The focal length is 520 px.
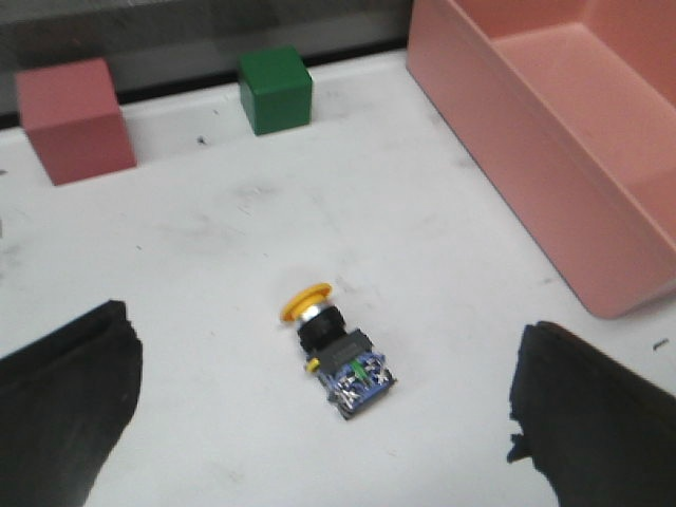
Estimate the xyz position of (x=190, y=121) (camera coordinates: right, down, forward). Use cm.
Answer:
(-12.2, -8.9, 43.0)

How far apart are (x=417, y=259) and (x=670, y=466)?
31.2 centimetres

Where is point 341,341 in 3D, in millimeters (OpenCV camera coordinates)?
(2, 66, 305)

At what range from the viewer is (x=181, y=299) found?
34.2cm

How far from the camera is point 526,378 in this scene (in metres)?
0.094

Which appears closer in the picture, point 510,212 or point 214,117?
point 510,212

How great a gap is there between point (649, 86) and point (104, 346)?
1.880 ft

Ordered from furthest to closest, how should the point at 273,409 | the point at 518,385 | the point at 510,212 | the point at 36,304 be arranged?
the point at 510,212
the point at 36,304
the point at 273,409
the point at 518,385

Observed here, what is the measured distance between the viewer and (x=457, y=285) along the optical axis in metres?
0.365

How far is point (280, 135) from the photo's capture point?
1.412 ft

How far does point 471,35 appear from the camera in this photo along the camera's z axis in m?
0.380

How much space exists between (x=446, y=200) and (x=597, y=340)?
0.144 meters

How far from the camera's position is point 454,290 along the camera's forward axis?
363 millimetres

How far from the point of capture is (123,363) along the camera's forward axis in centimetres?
8.8

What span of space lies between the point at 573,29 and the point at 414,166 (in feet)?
0.910

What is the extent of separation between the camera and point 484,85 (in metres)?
0.385

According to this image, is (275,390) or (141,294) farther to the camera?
(141,294)

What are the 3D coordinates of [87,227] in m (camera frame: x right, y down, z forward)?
(-0.176, -0.002, 0.365)

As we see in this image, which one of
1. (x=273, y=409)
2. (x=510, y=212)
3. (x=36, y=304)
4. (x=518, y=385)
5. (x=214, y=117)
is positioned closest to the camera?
(x=518, y=385)

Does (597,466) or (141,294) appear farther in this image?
(141,294)

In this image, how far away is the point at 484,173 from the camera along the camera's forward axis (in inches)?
16.68

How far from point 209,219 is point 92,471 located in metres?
0.305

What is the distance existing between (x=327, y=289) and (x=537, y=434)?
0.242 metres
